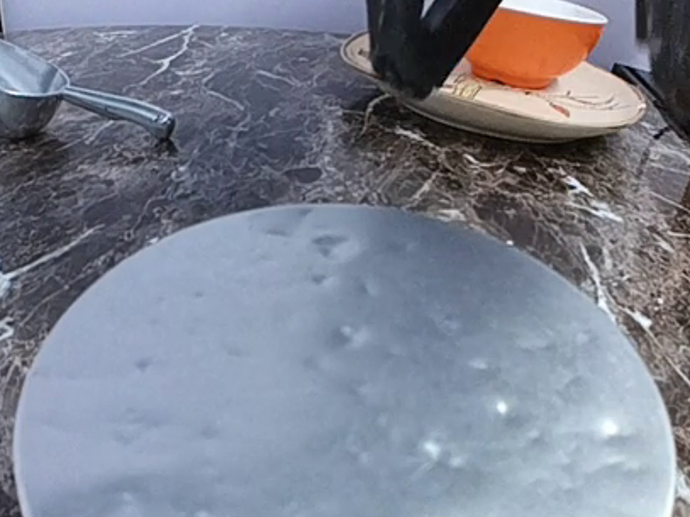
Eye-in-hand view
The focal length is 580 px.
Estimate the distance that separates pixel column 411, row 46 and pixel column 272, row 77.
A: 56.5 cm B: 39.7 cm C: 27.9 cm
C
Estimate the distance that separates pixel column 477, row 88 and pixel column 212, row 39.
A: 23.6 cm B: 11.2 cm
A
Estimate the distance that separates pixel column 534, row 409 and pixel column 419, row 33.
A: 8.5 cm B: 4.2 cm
A
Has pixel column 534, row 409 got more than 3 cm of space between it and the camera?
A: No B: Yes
B
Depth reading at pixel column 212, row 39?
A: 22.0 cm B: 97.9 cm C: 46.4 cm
C
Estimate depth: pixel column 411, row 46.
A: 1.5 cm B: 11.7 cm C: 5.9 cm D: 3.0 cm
B
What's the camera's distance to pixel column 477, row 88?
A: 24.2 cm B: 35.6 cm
B
